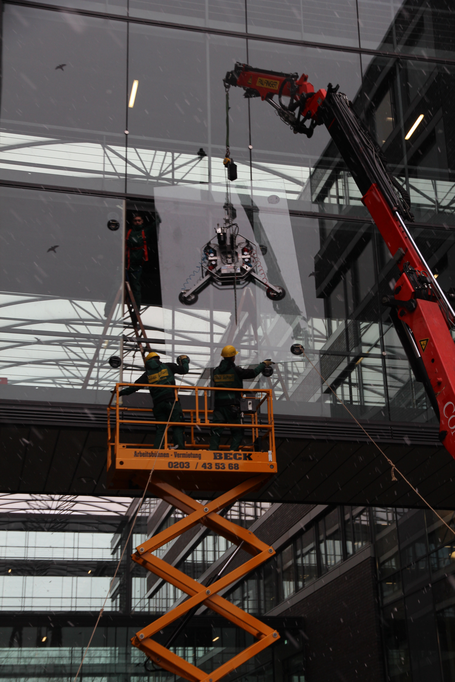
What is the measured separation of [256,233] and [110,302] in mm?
3997

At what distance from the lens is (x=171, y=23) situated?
778 inches

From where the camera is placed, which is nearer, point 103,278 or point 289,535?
point 103,278

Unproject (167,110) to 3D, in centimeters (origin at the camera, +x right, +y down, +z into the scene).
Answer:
(-149, -569, 1881)

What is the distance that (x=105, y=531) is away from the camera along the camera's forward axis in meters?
49.8

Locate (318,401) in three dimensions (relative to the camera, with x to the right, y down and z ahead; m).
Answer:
(1.95, 1.28, 16.25)

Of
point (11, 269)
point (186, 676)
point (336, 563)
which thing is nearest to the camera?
point (186, 676)

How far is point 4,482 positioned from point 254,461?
6569 millimetres

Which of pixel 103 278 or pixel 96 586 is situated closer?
pixel 103 278

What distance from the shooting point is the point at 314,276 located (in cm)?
1777

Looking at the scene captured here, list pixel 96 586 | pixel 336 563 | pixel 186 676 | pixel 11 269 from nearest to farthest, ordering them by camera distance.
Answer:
pixel 186 676 < pixel 11 269 < pixel 336 563 < pixel 96 586

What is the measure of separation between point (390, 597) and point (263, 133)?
15223 millimetres

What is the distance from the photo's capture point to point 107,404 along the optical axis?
1507 centimetres

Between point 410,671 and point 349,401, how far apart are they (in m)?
11.2

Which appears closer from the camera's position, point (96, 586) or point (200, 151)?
point (200, 151)

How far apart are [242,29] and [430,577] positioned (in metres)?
16.2

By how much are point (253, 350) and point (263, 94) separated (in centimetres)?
576

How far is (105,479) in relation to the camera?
17.0 m

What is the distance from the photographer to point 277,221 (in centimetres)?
1828

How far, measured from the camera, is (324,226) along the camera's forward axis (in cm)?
1833

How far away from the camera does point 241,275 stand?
17.8 metres

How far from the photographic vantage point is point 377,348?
56.3 ft

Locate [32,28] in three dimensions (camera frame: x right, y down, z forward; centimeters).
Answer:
(-479, -766, 1872)
